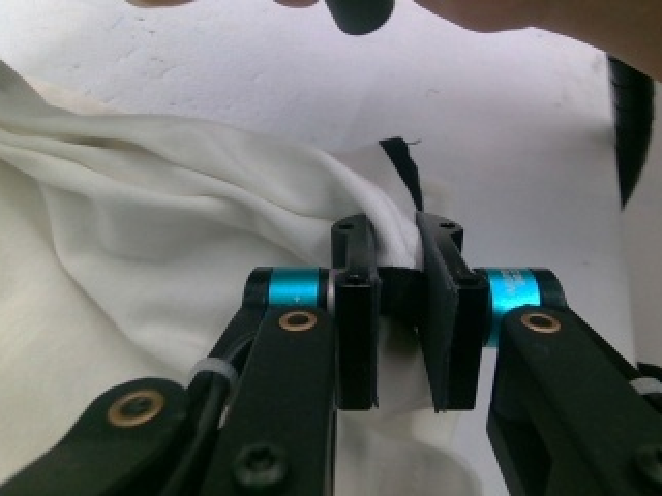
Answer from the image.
Q1. Of the two, the surface at (476, 323) and the surface at (429, 449), which is closest to the camera?
[1] the surface at (429, 449) [2] the surface at (476, 323)
A1. [2]

Q2. Of the two, the white cloth @ (104, 271) and the surface at (433, 34), which is closest to the camera?
[1] the surface at (433, 34) [2] the white cloth @ (104, 271)
A2. [2]

Q3. Of the two, the surface at (38, 300) and the surface at (365, 79), which is closest to the camera?
[1] the surface at (365, 79) [2] the surface at (38, 300)
A3. [2]

Q4. Of the two, the surface at (290, 348) and the surface at (104, 267), which is closest to the camera?
[1] the surface at (104, 267) [2] the surface at (290, 348)
A4. [2]

Q5. dist the surface at (433, 34) to the white cloth @ (104, 271)?
[1] 20.7 centimeters [2] 11.1 centimeters [3] 3.2 centimeters [4] 6.0 centimeters
A5. [1]

Q6. Distance, the surface at (104, 267) to the surface at (38, 300)?
[1] 7.9 centimeters [2] 2.0 centimeters [3] 3.1 centimeters [4] 5.0 centimeters
A6. [2]

Q7. In the actual world, the surface at (476, 323) is how far from the surface at (429, 449)?
[1] 3.3 centimeters [2] 5.8 centimeters
A7. [2]

Q8. distance from the surface at (290, 348) to the surface at (365, 79)?
[1] 10.3 centimeters [2] 18.1 centimeters
A8. [2]

